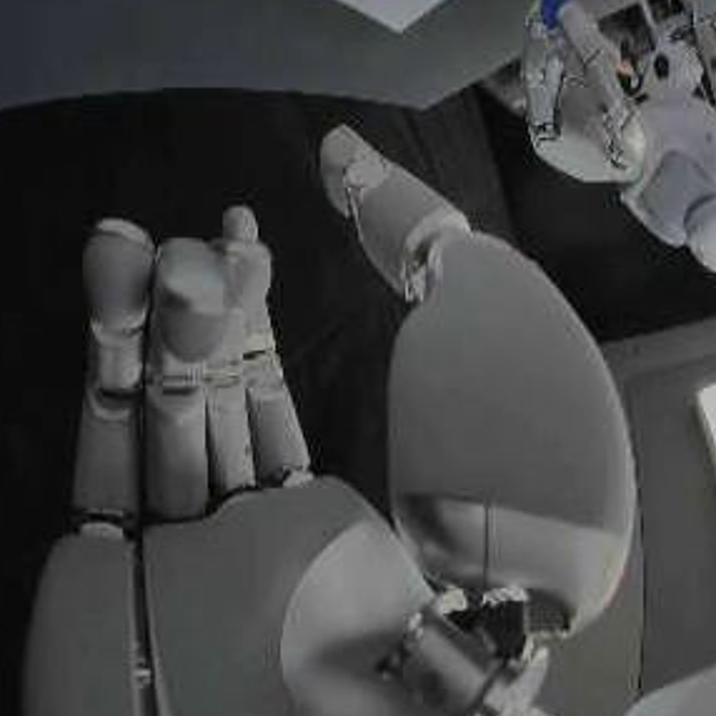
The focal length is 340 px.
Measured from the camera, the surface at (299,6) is 8.3 inches away.
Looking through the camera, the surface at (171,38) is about 6.9 inches away.
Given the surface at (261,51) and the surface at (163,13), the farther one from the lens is the surface at (261,51).
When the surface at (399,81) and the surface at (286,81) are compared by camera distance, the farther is the surface at (399,81).
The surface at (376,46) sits 13.5 inches from the camera.
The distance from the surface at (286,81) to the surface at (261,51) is 3.5 inches.
